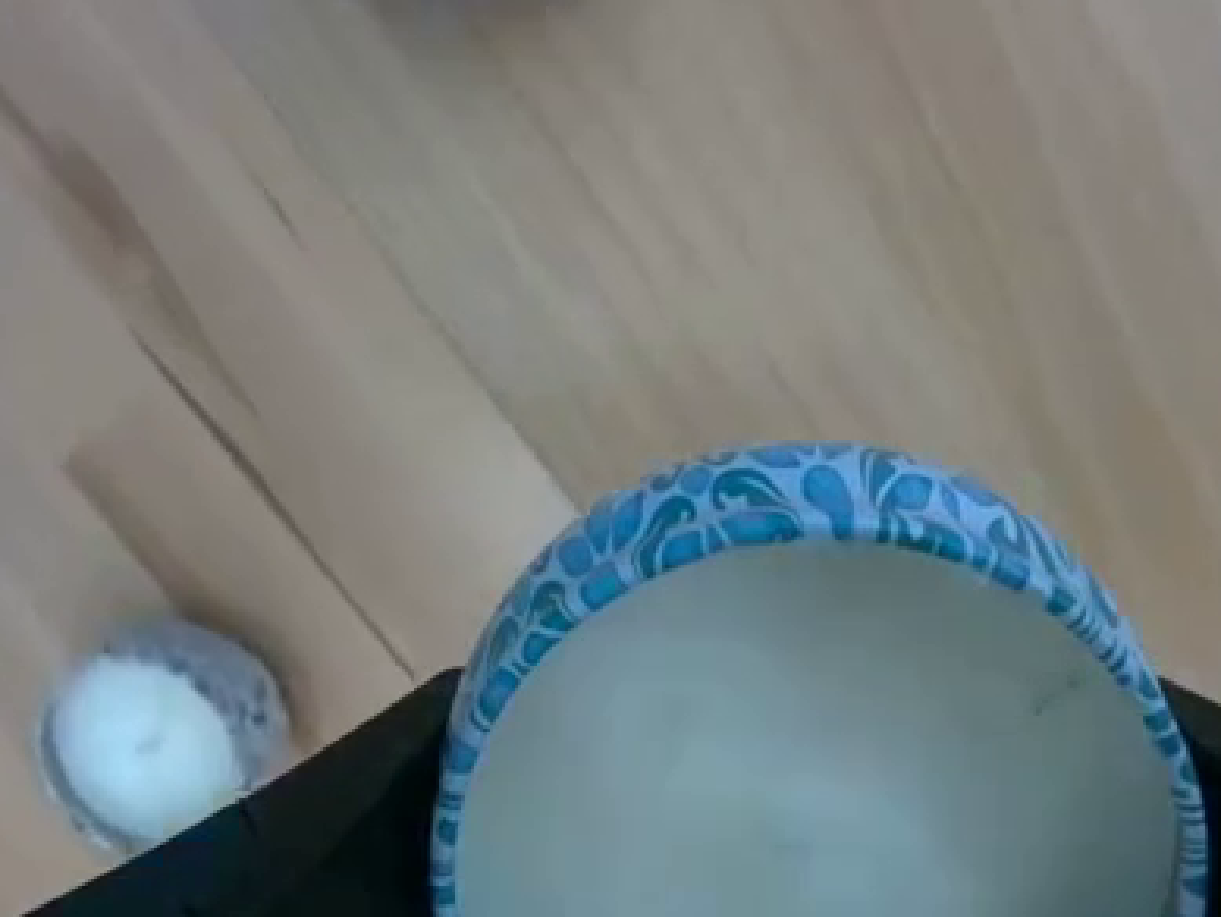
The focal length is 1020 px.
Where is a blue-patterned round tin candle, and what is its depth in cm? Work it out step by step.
Position in the image: (817, 821)
Edge pixels: (441, 780), (1197, 780)
Span in pixels = 1197 − 441 = 756 px
Physical span ≈ 5.5 cm
Depth = focal length × physical span / span in pixels = 1020 × 5.5 / 756 = 7.4 cm
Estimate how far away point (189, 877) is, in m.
0.064
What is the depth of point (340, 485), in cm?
28.8
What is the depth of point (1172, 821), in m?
0.076
